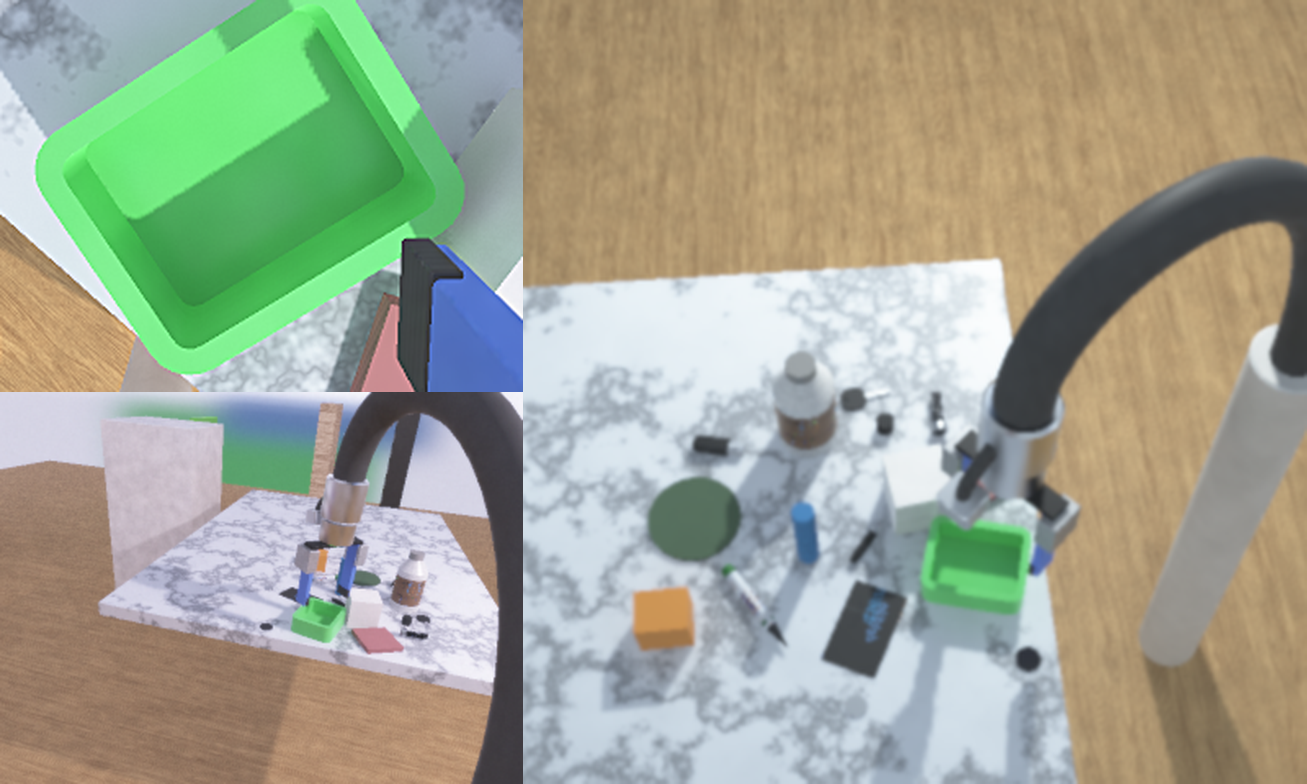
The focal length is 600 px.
In three-dimensional space, how far apart are the tray at [251, 175] and the surface at [310, 218], in cm? Number only.

2.3

How far away from the viewer does the tray at [251, 175] sit, in cm? Number only.

18.9

camera to the surface at [386, 362] distance pls
(in cm) Number only.

20.1

